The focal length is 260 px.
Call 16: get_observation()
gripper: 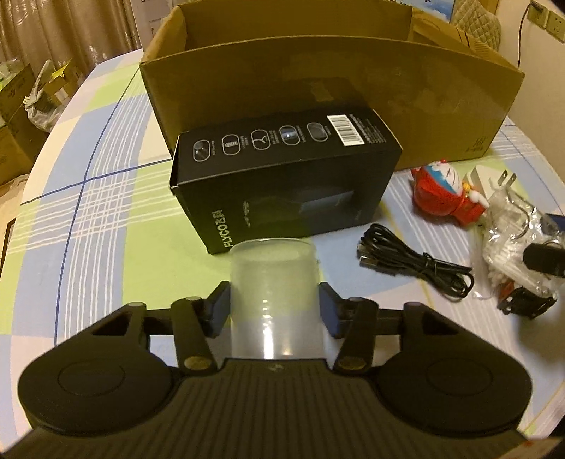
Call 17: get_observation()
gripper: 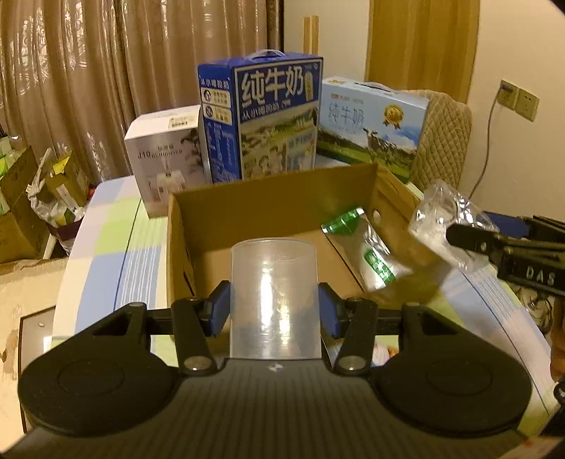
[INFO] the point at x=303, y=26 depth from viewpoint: 88.7 centimeters.
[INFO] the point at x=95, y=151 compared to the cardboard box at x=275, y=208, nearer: The cardboard box at x=275, y=208.
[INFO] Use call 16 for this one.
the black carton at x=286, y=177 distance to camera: 13.6 centimeters.
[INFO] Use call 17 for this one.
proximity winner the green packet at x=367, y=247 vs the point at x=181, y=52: The green packet at x=367, y=247.
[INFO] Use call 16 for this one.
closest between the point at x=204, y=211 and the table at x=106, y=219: The point at x=204, y=211.
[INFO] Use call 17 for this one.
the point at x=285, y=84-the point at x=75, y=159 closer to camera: The point at x=285, y=84.
